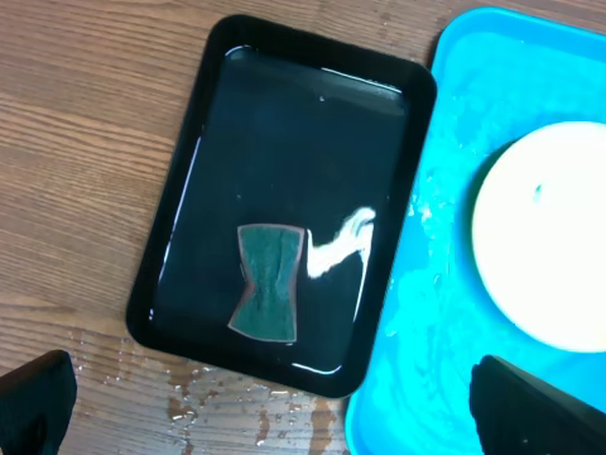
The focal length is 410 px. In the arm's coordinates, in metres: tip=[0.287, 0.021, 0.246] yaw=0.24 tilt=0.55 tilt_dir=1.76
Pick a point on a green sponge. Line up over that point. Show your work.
Green sponge: pixel (272, 283)
Spot straight below the gripper: (264, 299)
Error right in the image ≈ 0.006 m
Error up in the image ≈ 0.013 m
Image right, in the arm's axes = (cos(yaw), sin(yaw)) = (cos(0.24), sin(0.24)) = (0.971, 0.238)
Image up, in the arm's axes = (-sin(yaw), cos(yaw)) = (-0.238, 0.971)
Move = error right × image right + error up × image up = 0.006 × (0.971, 0.238) + 0.013 × (-0.238, 0.971) = (0.003, 0.014) m
Target = tip + move = (0.287, 0.021) + (0.003, 0.014) = (0.290, 0.035) m
Distance to move = √(0.003² + 0.014²) = 0.014 m
Lined up to begin with (within 0.02 m)? 0.014 < 0.02, so yes
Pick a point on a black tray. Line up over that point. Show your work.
Black tray: pixel (285, 151)
Spot straight below the gripper: (264, 299)
Error right in the image ≈ 0.017 m
Error up in the image ≈ 0.125 m
Image right, in the arm's axes = (cos(yaw), sin(yaw)) = (cos(0.24), sin(0.24)) = (0.971, 0.238)
Image up, in the arm's axes = (-sin(yaw), cos(yaw)) = (-0.238, 0.971)
Move = error right × image right + error up × image up = 0.017 × (0.971, 0.238) + 0.125 × (-0.238, 0.971) = (-0.013, 0.125) m
Target = tip + move = (0.287, 0.021) + (-0.013, 0.125) = (0.274, 0.146) m
Distance to move = √((-0.013)² + 0.125²) = 0.126 m
Lined up to begin with (within 0.02 m)? 0.126 ≥ 0.02, so no
